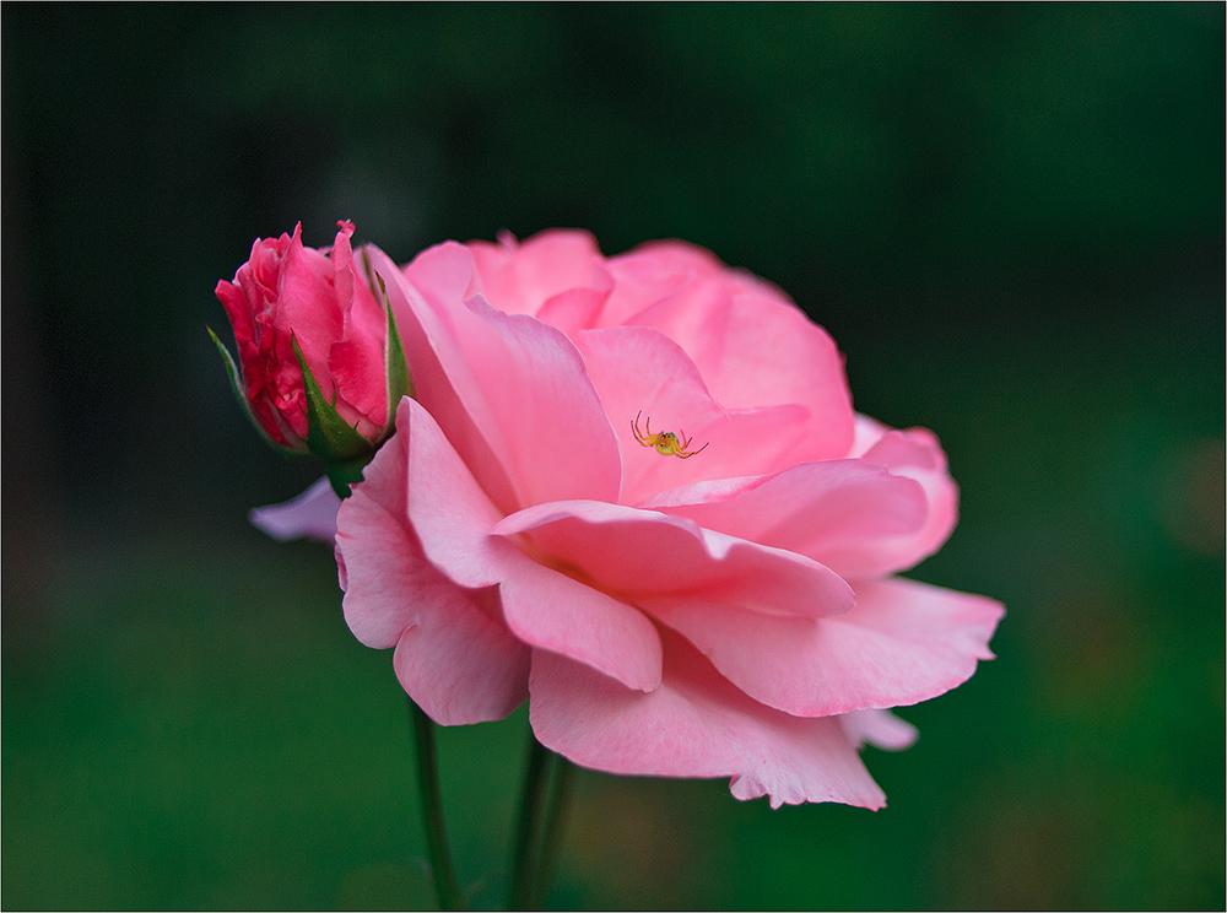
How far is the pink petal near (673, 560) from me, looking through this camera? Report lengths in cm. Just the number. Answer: 21.1
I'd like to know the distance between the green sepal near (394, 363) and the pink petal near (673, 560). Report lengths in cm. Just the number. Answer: 5.1
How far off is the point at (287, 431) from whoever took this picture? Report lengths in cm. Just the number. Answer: 21.4
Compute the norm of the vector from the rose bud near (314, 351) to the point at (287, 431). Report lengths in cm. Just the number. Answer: 1.3
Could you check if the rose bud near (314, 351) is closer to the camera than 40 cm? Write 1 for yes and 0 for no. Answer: 1
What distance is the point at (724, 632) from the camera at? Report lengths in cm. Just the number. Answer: 21.9
